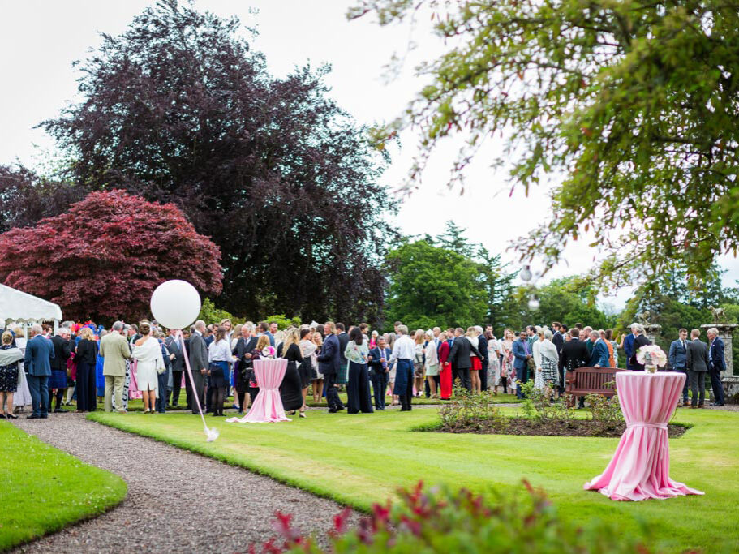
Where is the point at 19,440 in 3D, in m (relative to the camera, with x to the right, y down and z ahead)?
(-5.74, 2.67, 13.36)

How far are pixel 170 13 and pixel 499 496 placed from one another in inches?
1371

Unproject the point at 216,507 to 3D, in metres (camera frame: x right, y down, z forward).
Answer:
(-1.58, 2.38, 8.44)

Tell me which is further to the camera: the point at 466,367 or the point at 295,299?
the point at 295,299

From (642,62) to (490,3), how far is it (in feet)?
3.98

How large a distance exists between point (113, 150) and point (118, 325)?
55.3 ft

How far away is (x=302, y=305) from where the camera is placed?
36.1m

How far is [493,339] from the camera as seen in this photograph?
25.6 m

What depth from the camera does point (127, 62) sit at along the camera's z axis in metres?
33.3

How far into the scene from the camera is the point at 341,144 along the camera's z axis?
3628 centimetres

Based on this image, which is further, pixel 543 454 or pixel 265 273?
pixel 265 273

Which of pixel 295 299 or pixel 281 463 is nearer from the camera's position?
pixel 281 463

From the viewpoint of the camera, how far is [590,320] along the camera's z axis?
76.4 meters

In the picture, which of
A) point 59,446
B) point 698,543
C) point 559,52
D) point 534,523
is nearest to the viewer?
point 534,523

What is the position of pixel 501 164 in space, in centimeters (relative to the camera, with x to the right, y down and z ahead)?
(95, -81, 587)

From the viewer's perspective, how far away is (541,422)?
15839 mm

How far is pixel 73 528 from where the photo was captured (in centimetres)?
762

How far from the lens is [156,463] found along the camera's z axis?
37.5 feet

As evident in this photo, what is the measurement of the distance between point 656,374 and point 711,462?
3420 millimetres

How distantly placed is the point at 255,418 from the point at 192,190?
17.5 metres

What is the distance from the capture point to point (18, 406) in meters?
20.2

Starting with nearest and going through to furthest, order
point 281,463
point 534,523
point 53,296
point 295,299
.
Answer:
point 534,523
point 281,463
point 53,296
point 295,299

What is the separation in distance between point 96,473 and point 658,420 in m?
6.66
